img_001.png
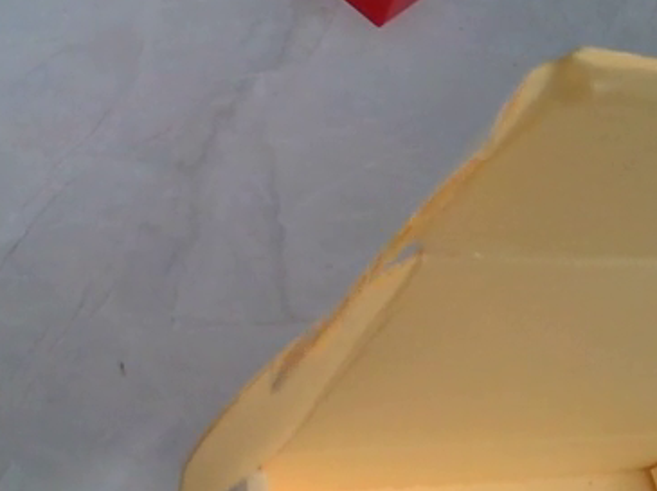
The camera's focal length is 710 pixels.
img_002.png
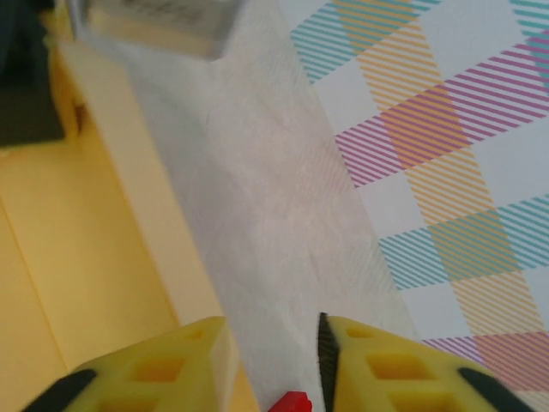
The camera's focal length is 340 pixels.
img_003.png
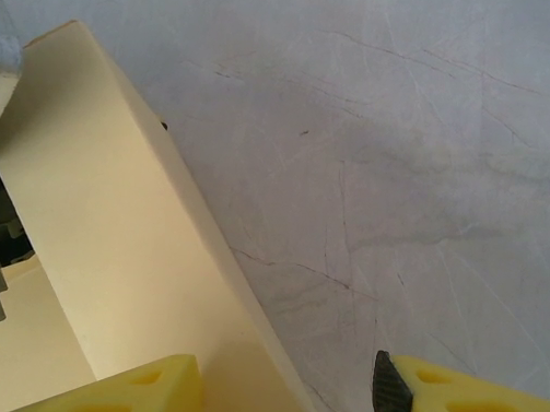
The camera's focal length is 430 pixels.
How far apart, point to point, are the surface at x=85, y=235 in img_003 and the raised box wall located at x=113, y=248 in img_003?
approx. 0.8 cm
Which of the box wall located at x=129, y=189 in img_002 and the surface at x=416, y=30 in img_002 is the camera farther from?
the surface at x=416, y=30 in img_002
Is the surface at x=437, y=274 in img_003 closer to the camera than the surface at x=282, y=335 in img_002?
yes
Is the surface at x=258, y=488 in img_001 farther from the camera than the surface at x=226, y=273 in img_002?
no
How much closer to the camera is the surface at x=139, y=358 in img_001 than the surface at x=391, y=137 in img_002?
25.3 cm
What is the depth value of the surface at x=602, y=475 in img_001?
approx. 24.6 cm
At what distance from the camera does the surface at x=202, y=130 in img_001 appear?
approx. 27.6 cm
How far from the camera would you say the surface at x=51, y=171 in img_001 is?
approx. 24.9 cm
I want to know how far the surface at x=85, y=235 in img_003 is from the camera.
approx. 11.0 cm
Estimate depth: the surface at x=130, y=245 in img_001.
approx. 24.3 cm
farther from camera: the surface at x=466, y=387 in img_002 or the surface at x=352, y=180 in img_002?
the surface at x=352, y=180 in img_002
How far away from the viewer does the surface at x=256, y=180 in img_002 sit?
approx. 35.3 cm
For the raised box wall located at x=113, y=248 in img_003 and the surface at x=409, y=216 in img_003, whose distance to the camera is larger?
the surface at x=409, y=216 in img_003
